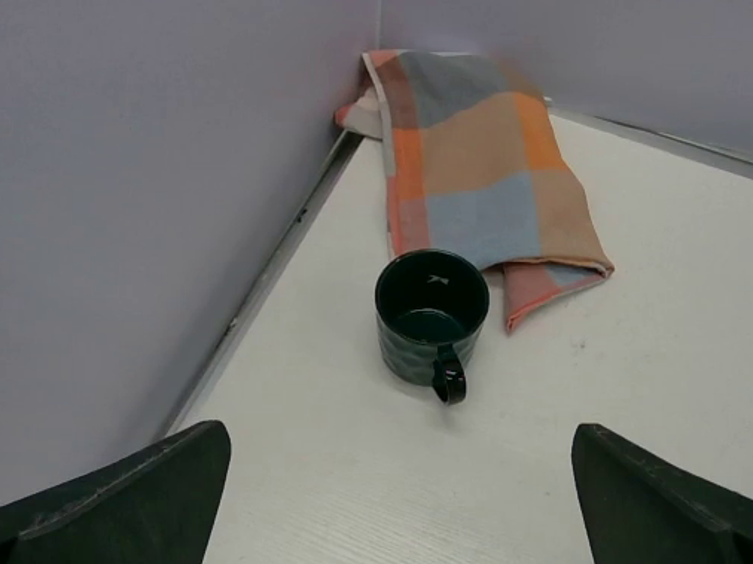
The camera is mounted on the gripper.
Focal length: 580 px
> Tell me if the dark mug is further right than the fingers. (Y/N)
Y
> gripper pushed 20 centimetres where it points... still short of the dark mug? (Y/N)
Y
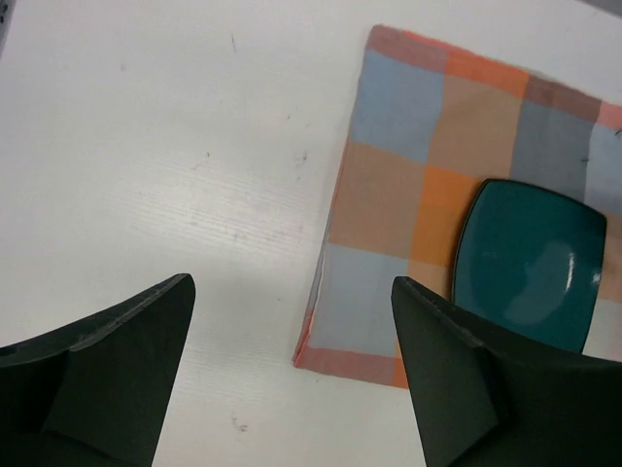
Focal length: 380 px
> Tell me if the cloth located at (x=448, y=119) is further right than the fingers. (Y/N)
Y
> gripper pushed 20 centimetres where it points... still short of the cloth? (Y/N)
Y
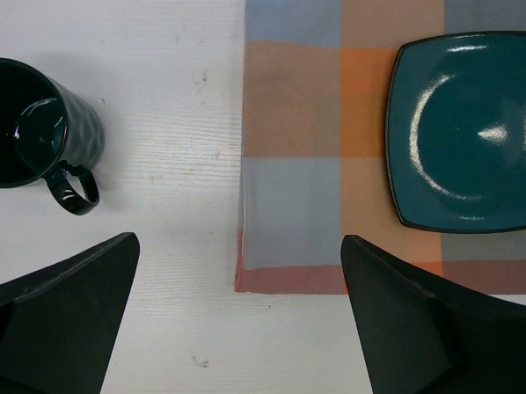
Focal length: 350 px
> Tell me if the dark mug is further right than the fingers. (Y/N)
N
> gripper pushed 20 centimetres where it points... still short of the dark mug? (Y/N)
N
